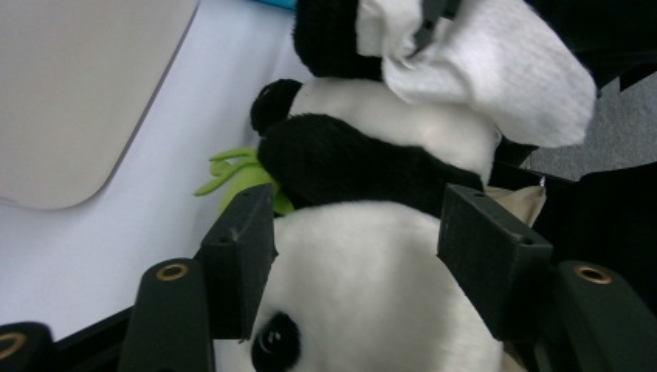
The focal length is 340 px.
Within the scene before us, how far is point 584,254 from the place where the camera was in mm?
320

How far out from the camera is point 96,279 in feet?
0.72

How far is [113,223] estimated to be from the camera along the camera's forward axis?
23.6 cm

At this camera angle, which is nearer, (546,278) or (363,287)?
(546,278)

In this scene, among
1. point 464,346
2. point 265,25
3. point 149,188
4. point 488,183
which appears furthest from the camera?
point 488,183

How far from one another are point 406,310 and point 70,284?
218mm

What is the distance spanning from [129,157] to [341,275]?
0.20 meters

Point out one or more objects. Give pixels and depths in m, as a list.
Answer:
- cloth (482,70): 0.119 m

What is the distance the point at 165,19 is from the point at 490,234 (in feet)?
1.03

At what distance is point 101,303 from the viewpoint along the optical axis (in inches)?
8.51

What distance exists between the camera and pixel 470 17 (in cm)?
12.1

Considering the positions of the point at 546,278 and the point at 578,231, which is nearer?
the point at 546,278

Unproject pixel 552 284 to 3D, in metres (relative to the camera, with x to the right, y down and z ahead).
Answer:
(0.043, 0.019, 0.065)

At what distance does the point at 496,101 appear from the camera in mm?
125

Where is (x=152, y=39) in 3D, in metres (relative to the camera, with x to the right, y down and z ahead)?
(-0.148, -0.124, 0.281)

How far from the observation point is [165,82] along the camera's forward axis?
0.28 meters

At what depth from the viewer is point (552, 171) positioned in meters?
1.07

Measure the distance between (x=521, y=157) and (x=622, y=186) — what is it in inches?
7.57
